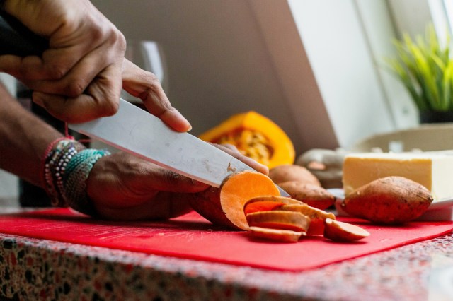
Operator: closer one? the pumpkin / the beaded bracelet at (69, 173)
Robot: the beaded bracelet
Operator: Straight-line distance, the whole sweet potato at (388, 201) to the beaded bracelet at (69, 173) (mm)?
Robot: 335 millimetres
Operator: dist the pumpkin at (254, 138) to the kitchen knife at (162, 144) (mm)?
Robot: 417 millimetres
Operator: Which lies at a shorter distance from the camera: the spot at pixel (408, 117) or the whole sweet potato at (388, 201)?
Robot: the whole sweet potato at (388, 201)
